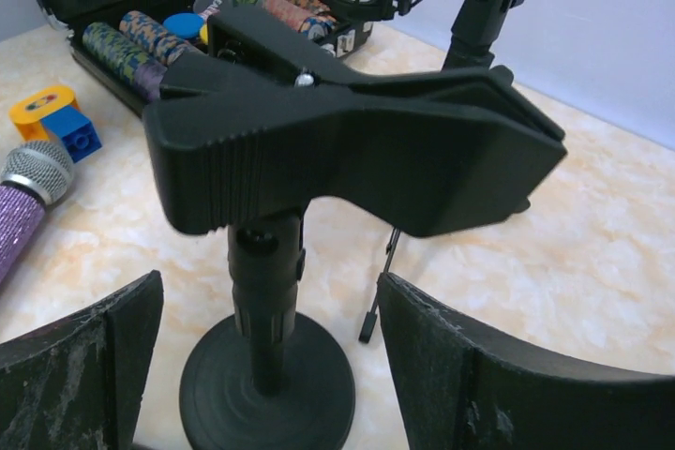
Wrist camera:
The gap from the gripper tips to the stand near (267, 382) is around 94 mm.
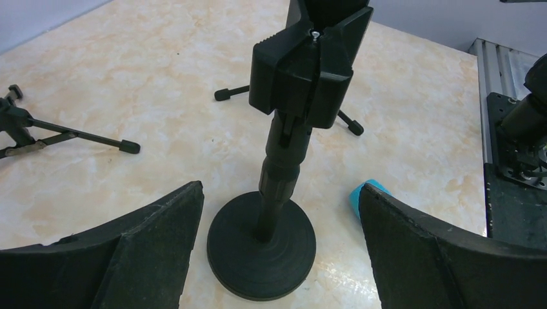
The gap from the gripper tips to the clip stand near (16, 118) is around 288 mm.
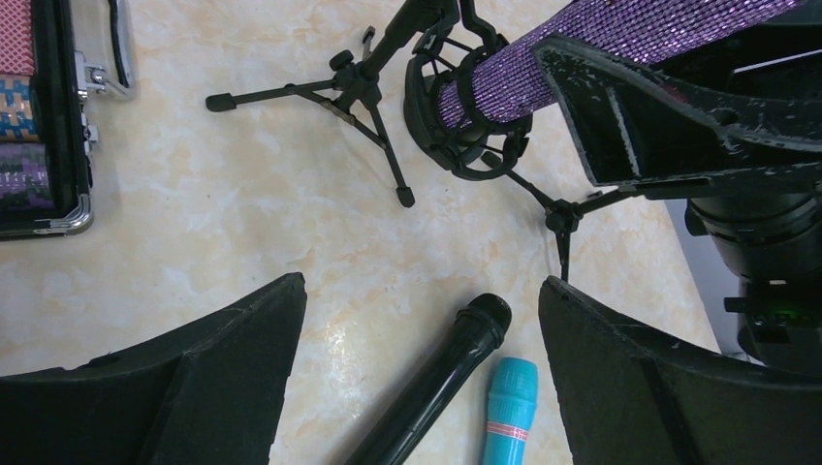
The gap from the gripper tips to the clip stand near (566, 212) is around 388 mm.
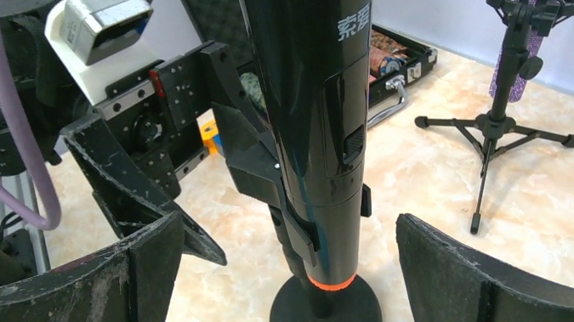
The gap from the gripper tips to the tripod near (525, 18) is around 310 mm.
